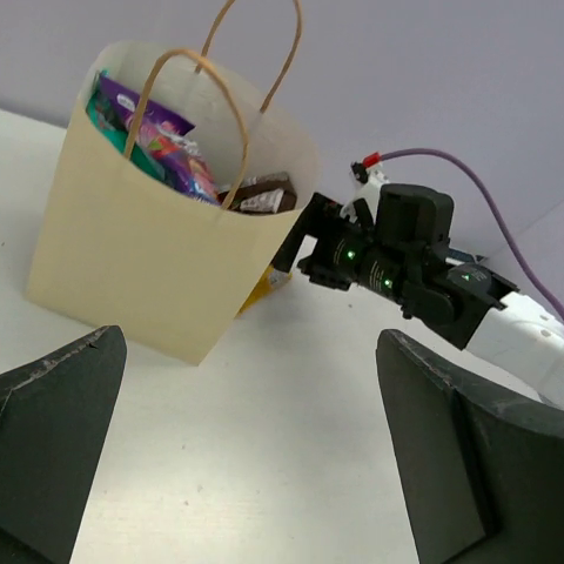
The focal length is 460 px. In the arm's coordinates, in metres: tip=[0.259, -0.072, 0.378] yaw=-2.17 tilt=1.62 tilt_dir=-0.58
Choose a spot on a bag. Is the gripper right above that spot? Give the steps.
Bag: pixel (134, 255)
Where the gripper would land: (66, 559)
Offset right in the picture ≈ -0.026 m (as if seen from straight overhead; perspective puts the point's pixel right of the landing spot)
Offset up in the picture ≈ 0.199 m
Picture right, in the arm's axes = (cos(yaw), sin(yaw)) = (cos(-2.17), sin(-2.17)) = (-0.564, -0.826)
Picture up, in the arm's axes = (-sin(yaw), cos(yaw)) = (0.826, -0.564)
Move = offset right × picture right + offset up × picture up = -0.026 × (-0.564, -0.826) + 0.199 × (0.826, -0.564) = (0.179, -0.091) m
New position = tip + move = (0.259, -0.072) + (0.179, -0.091) = (0.438, -0.163) m
Distance to move = √(0.179² + (-0.091)²) = 0.201 m
Lined up (within 0.02 m)? 0.201 ≥ 0.02, so no
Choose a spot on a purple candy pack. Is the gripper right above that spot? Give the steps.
Purple candy pack: pixel (123, 99)
Where the gripper would land: (66, 559)
Offset right in the picture ≈ -0.077 m (as if seen from straight overhead; perspective puts the point's pixel right of the landing spot)
Offset up in the picture ≈ 0.294 m
Picture right, in the arm's axes = (cos(yaw), sin(yaw)) = (cos(-2.17), sin(-2.17)) = (-0.564, -0.826)
Picture up, in the arm's axes = (-sin(yaw), cos(yaw)) = (0.826, -0.564)
Move = offset right × picture right + offset up × picture up = -0.077 × (-0.564, -0.826) + 0.294 × (0.826, -0.564) = (0.286, -0.102) m
New position = tip + move = (0.259, -0.072) + (0.286, -0.102) = (0.545, -0.174) m
Distance to move = √(0.286² + (-0.102)²) = 0.304 m
Lined up (within 0.02 m)? 0.304 ≥ 0.02, so no
